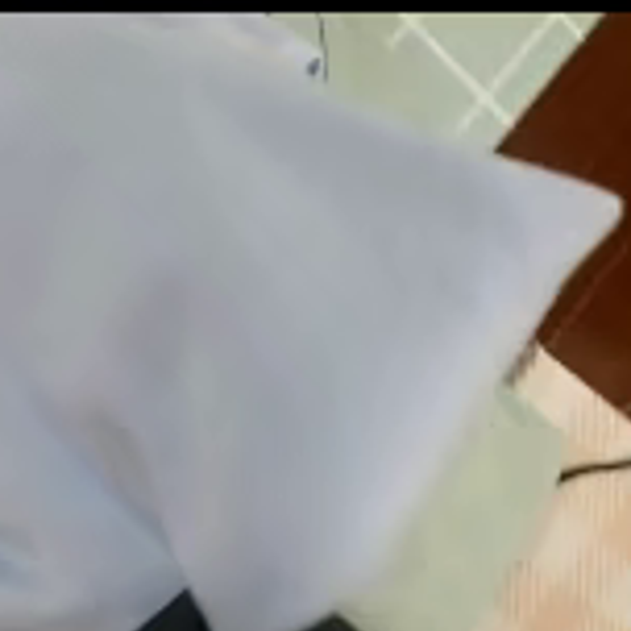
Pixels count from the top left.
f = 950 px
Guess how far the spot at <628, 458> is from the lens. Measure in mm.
555 millimeters
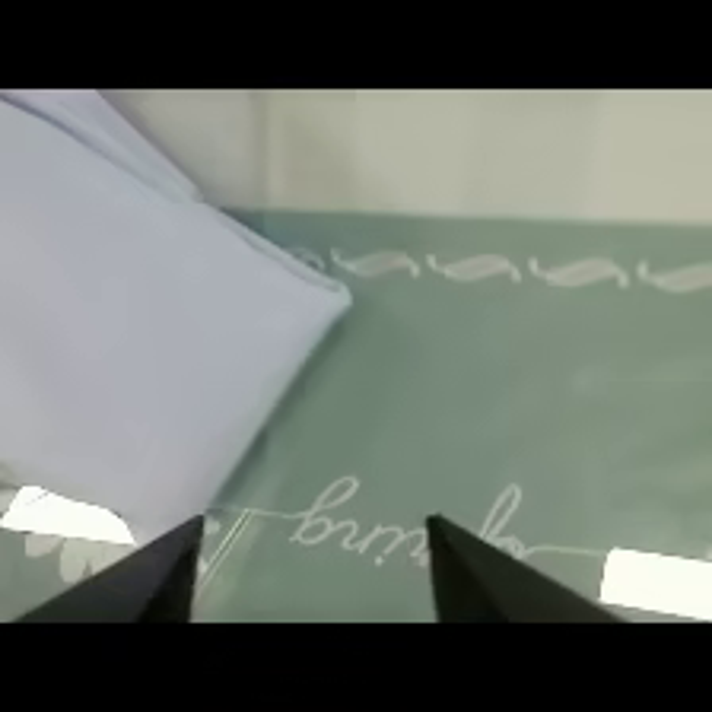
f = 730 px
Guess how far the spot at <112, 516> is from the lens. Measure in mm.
348 millimeters
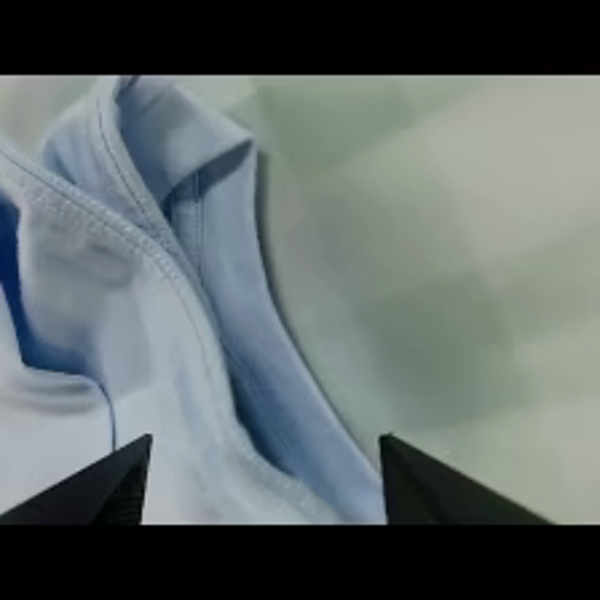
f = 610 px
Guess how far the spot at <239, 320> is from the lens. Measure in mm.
212 millimeters
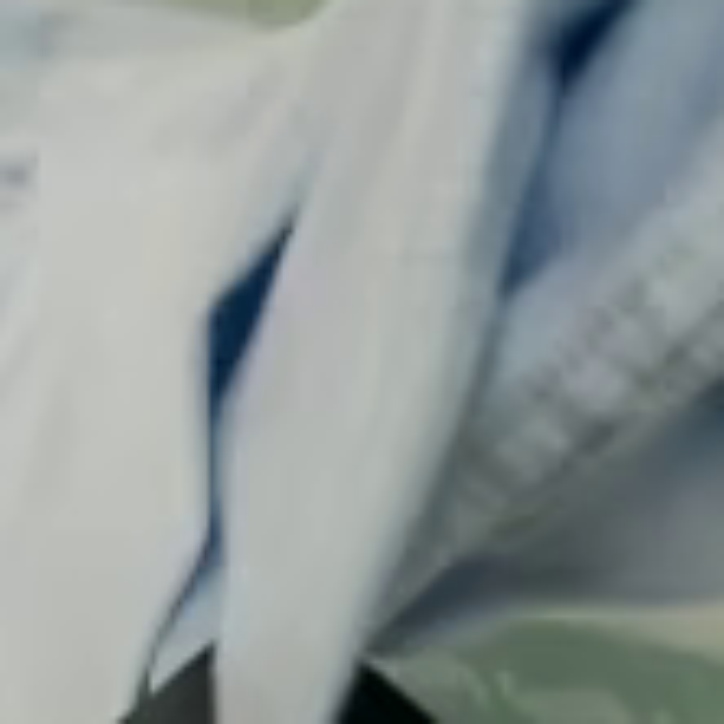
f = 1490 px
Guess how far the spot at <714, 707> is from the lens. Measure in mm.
287 millimeters
